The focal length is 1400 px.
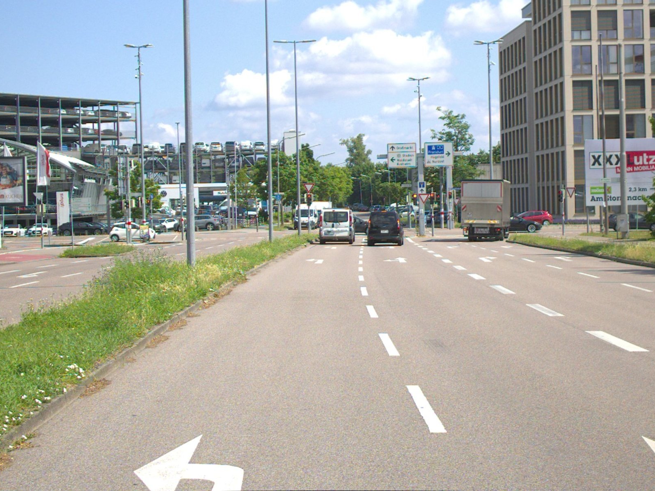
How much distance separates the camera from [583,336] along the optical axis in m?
19.1

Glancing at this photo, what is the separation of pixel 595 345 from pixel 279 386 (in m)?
5.99

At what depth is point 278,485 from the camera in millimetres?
8320

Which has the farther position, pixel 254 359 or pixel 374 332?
pixel 374 332

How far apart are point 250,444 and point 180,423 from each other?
1.30 metres

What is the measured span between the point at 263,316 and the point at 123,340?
7420 mm

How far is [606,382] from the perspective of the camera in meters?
13.7

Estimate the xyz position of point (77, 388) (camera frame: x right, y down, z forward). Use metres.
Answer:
(-2.11, 1.20, 11.81)

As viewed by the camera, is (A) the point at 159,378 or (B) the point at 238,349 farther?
(B) the point at 238,349

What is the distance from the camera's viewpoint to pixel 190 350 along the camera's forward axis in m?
17.0

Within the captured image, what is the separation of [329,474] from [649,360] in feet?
26.9

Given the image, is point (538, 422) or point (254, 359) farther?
point (254, 359)

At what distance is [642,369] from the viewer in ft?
48.9

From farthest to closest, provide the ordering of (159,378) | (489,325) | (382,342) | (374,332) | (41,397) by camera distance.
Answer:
(489,325) → (374,332) → (382,342) → (159,378) → (41,397)

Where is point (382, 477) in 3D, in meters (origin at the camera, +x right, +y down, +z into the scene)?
(0.34, 1.42, 8.62)

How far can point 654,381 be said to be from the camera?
1396 cm

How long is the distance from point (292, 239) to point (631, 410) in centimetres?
4855

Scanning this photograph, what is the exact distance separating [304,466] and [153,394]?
3958 mm

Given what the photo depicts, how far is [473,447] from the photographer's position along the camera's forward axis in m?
9.80

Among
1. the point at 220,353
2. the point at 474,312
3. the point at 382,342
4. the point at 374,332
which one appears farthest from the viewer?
the point at 474,312

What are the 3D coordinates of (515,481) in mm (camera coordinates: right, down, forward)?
(1129, 1411, 8439)

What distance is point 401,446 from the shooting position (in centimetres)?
964

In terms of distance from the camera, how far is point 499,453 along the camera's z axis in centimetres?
934
